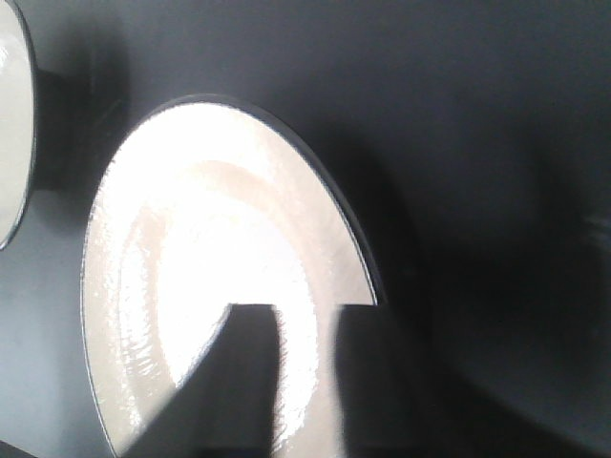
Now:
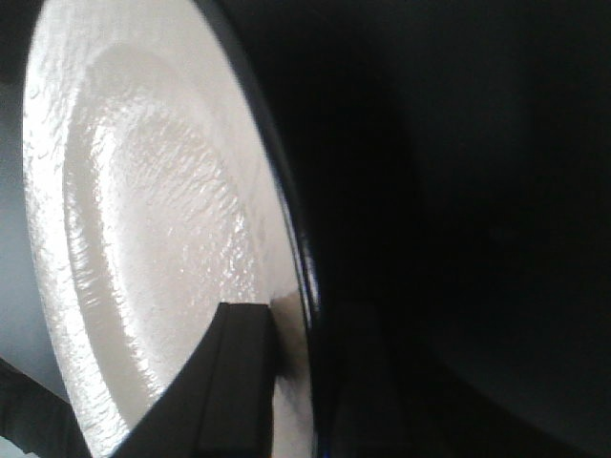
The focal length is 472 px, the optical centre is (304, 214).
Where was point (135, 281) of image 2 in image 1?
[158, 331]
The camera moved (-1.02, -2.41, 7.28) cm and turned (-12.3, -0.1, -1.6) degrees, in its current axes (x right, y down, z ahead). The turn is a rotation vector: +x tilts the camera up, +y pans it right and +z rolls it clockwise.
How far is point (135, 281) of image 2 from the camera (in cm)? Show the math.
In image 1: (158, 331)
Lens distortion: small
With the camera's turn undone = (158, 331) rotated by (12.3, 0.1, 1.6) degrees = (161, 223)
Disparity in y = 223 - 281 = -58 px
Pixels from centre = 223 - 214 = 9 px
Depth = (focal length * move down - pixels from centre * move ahead) / disparity = (472 * (-2.41) - 9 * 7.28) / (-58) = (-1137.52 - 65.52) / (-58) = -1203.04 / (-58) = 20.7 cm
